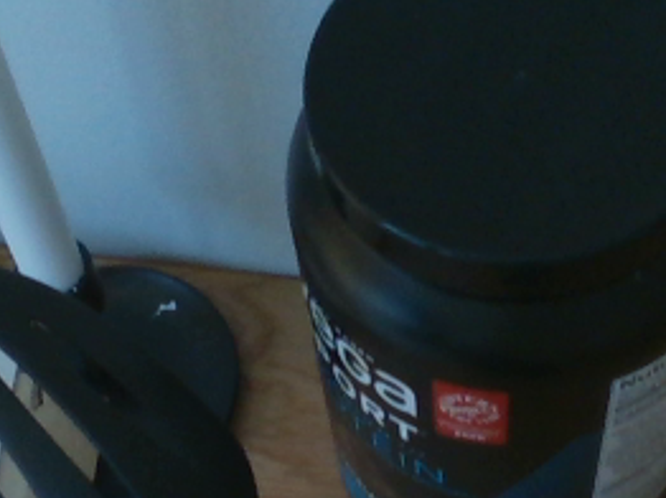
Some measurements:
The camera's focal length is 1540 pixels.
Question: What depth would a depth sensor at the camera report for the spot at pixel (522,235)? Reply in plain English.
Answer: The depth is 370 millimeters.

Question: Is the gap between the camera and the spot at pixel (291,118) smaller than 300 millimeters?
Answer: No

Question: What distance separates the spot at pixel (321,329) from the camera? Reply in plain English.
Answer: Roughly 441 millimeters from the viewpoint.

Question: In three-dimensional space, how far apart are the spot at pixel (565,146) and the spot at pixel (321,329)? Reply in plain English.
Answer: 97 millimeters or so.

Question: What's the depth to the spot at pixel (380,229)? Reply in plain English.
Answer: The camera is 379 millimeters from the spot at pixel (380,229).

